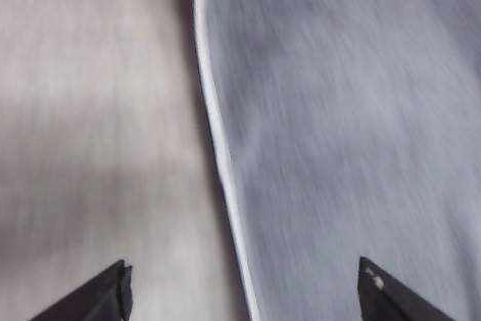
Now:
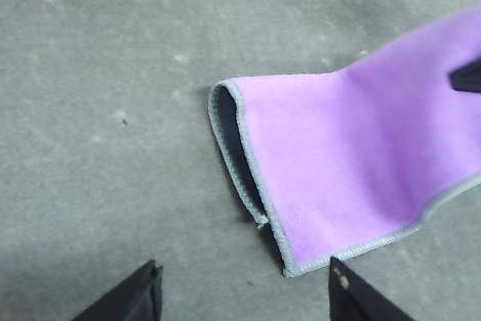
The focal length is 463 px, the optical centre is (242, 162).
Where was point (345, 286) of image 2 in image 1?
on the gripper
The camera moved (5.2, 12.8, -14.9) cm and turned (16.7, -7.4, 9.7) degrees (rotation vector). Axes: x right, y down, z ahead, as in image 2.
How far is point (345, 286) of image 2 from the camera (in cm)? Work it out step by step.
Same point in image 1: it moves with the camera, so can't triangulate
Depth ≈ 10.9 cm
